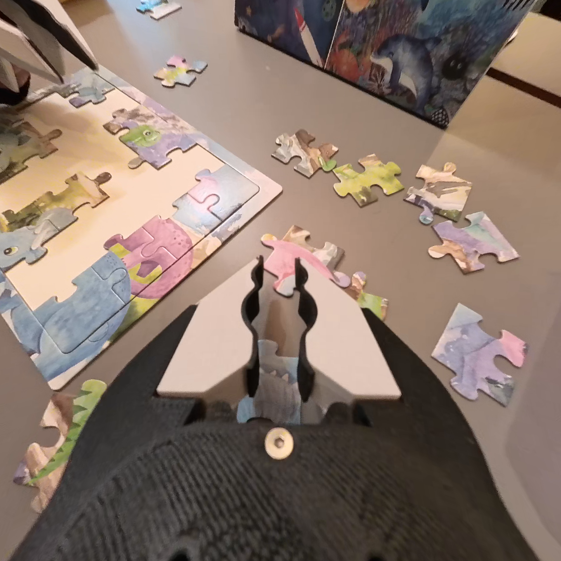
Q: how far away is pixel [518, 386] from the camera in this shot
A: 14 cm
Q: How far away does pixel [249, 194] sit from the point where this was shot?
A: 20 cm
Q: What's the z-distance of pixel [225, 222] from the camera?
A: 19 cm
Q: What is the depth value of pixel [411, 365]?
A: 7 cm
Q: Depth comparison between pixel [66, 403] and pixel [273, 447]: which is farther?
A: Pixel [66, 403]
